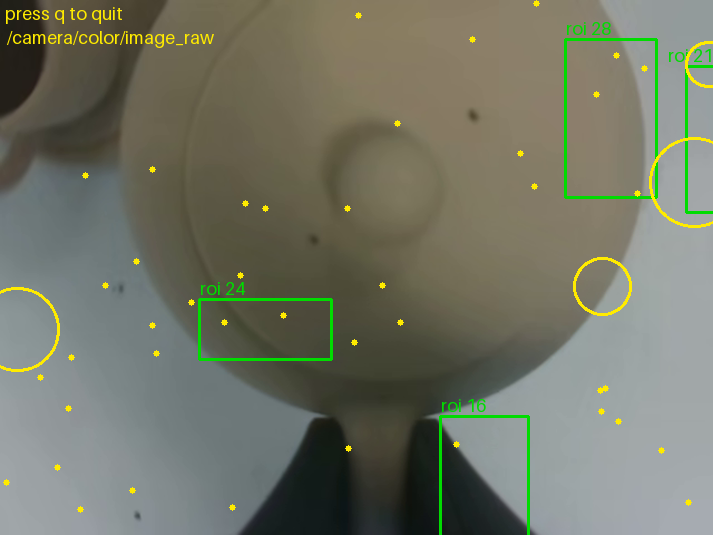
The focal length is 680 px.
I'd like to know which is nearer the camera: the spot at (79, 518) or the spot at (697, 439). The spot at (697, 439)
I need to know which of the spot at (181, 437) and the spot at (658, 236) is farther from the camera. The spot at (181, 437)
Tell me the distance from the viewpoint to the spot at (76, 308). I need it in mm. Approx. 255 millimetres
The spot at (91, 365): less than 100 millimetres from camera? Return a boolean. False
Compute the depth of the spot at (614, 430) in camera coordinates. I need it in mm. Approx. 236 millimetres
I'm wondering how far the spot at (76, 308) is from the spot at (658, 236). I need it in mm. Approx. 205 millimetres
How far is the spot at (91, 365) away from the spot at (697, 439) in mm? Approx. 221 millimetres
